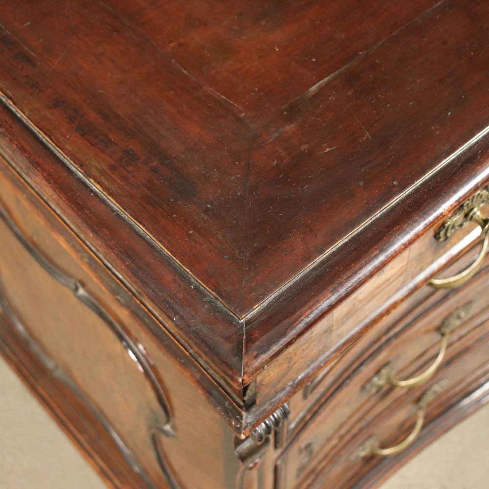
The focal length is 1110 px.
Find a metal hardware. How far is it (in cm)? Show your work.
Pixel: (433, 368)
Edge pixels: (370, 393), (472, 302)
Span in pixels = √((472 - 370)² + (393 - 302)²) = 137 px
Actual span ≈ 10.6 cm
Distance from the camera = focal length · actual span / span in pixels = 1110 · 10.6 / 137 = 85.9 cm
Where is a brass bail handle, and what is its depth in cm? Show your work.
Pixel: (412, 435)
Edge pixels: (360, 456), (445, 382)
Span in pixels = √((445 - 360)² + (456 - 382)²) = 113 px
Actual span ≈ 9.9 cm
Distance from the camera = focal length · actual span / span in pixels = 1110 · 9.9 / 113 = 97.2 cm
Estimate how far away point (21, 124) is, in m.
0.70
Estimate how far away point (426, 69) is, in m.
0.72
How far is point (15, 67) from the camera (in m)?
0.73
